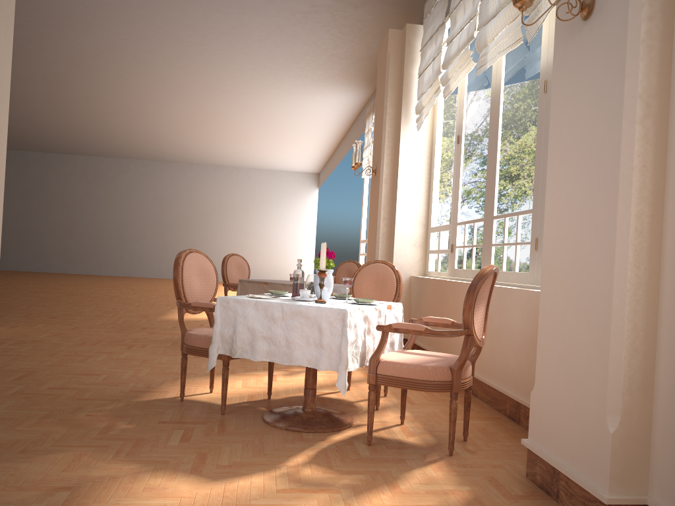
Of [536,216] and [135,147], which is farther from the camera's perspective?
[135,147]

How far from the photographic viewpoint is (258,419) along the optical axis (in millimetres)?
3251

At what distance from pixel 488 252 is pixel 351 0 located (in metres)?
4.00

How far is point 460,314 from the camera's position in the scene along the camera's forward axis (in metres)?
4.57

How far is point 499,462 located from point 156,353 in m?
3.39

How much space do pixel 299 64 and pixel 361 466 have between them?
782cm

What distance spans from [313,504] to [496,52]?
10.7ft

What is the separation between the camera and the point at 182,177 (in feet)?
65.9

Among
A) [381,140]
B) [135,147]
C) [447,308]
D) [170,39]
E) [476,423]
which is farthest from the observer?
[135,147]

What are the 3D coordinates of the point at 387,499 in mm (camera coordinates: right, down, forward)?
(194, 919, 2246)

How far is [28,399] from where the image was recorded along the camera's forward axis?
3388 millimetres

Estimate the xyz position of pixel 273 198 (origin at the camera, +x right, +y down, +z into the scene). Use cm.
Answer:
(-225, -216, 2048)

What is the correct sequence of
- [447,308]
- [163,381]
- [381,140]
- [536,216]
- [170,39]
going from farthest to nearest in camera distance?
1. [170,39]
2. [381,140]
3. [447,308]
4. [163,381]
5. [536,216]

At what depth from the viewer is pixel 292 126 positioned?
13656mm

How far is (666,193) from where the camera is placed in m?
2.00

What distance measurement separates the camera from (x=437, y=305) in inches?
204

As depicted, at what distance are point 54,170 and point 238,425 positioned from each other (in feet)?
62.8

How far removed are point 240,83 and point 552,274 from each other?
29.6ft

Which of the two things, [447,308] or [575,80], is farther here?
[447,308]

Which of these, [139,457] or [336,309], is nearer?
[139,457]

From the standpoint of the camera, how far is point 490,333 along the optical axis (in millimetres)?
3954

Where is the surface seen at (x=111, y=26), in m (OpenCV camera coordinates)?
(-3.15, -3.26, 8.15)

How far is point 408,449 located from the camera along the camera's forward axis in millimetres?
2866
